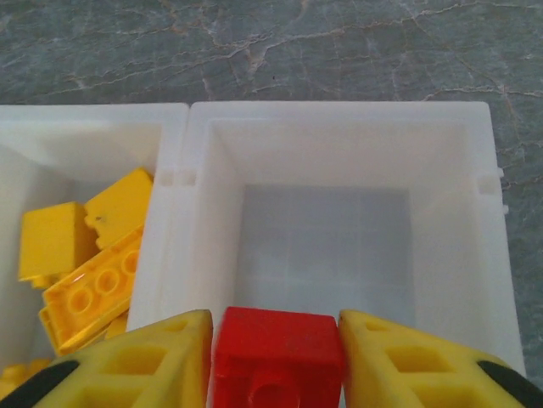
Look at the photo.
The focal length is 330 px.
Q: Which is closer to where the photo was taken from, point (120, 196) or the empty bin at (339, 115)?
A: empty bin at (339, 115)
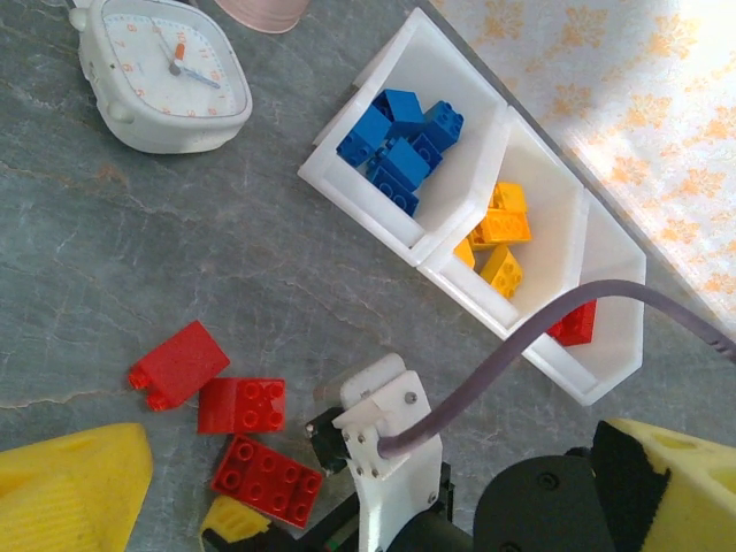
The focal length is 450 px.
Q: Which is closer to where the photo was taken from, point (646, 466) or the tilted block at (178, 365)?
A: point (646, 466)
